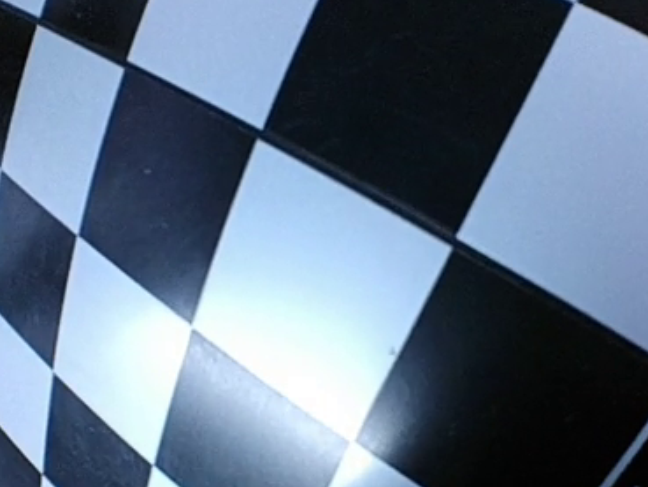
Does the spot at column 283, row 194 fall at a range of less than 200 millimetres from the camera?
Yes.
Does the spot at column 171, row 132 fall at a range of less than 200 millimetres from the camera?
Yes.
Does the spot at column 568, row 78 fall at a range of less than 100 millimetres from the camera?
Yes.
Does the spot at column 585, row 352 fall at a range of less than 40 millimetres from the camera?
No.
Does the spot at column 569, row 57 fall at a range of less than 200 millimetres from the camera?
Yes.
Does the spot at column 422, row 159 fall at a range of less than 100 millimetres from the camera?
Yes.
